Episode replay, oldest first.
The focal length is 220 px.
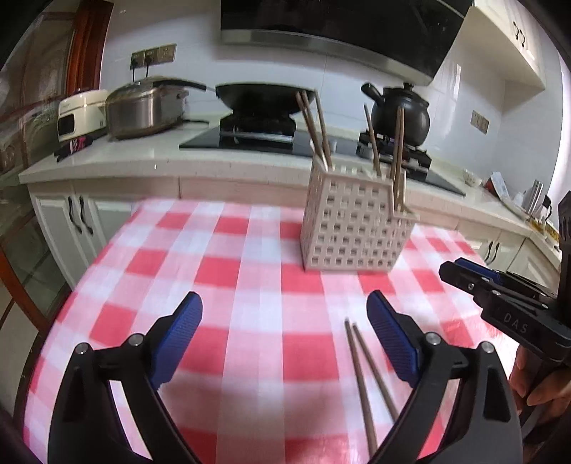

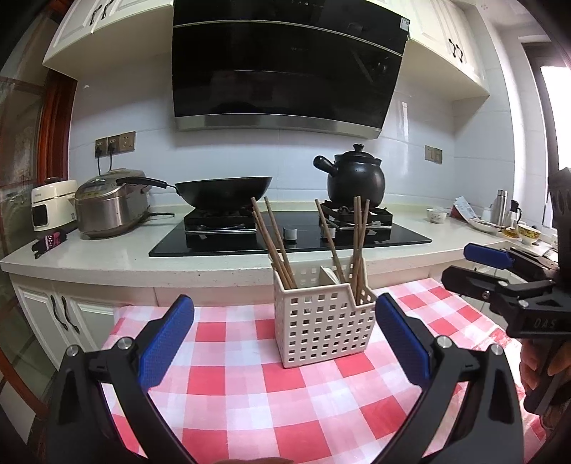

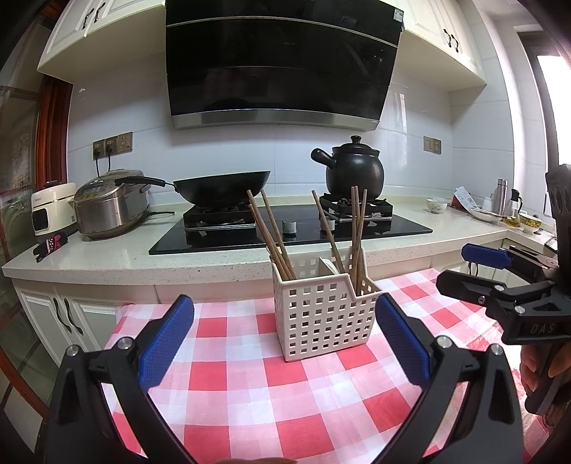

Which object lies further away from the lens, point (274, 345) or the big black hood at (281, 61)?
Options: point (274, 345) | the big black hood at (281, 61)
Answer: the big black hood at (281, 61)
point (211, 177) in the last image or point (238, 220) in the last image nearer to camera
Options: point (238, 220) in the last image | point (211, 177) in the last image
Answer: point (211, 177) in the last image
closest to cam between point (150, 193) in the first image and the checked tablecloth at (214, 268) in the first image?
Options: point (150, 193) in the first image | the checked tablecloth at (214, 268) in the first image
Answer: the checked tablecloth at (214, 268) in the first image
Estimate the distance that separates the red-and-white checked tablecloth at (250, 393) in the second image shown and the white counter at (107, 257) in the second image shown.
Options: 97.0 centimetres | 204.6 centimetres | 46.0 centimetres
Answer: 46.0 centimetres
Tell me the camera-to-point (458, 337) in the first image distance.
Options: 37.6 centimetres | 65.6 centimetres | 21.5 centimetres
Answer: 21.5 centimetres
